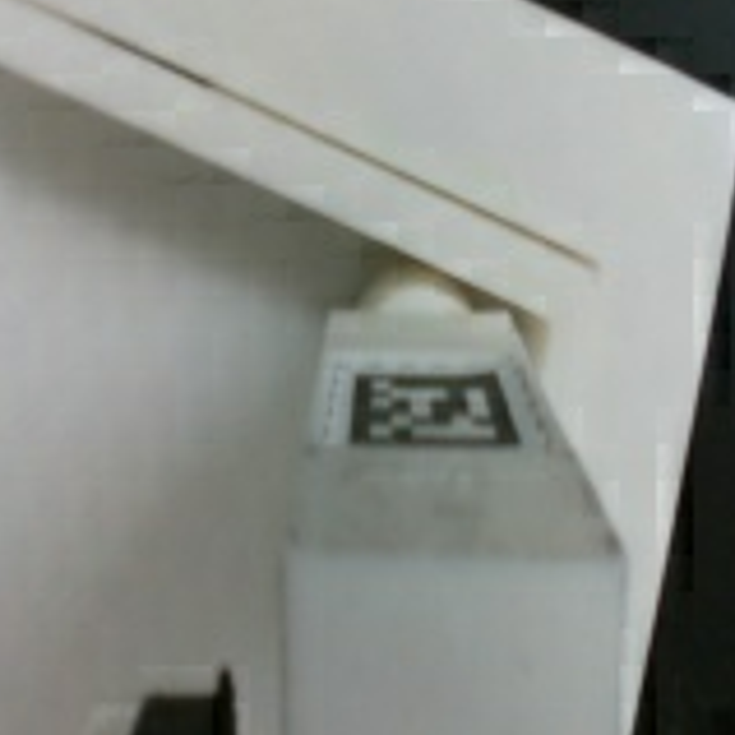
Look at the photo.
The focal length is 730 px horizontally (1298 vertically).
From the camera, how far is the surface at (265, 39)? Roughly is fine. 5in
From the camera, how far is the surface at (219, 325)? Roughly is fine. 6in
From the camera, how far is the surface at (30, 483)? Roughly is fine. 6in
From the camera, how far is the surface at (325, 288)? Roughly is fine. 6in
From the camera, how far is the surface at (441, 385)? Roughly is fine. 4in
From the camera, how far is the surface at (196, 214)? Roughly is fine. 6in
